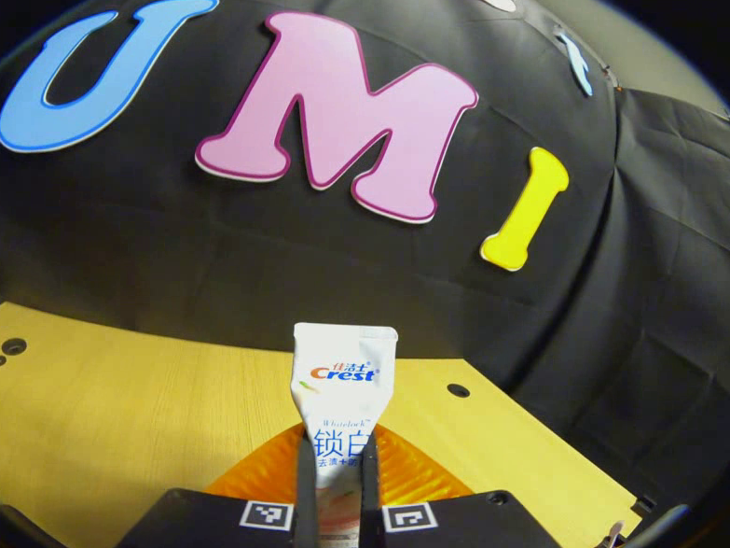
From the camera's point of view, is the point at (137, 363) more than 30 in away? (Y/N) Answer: N
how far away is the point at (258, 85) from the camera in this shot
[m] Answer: 0.286 m
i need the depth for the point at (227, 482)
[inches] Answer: 2.8 in
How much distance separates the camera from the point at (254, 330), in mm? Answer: 478 mm
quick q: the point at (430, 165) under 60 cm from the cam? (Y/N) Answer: Y
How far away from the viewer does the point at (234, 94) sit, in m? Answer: 0.285 m
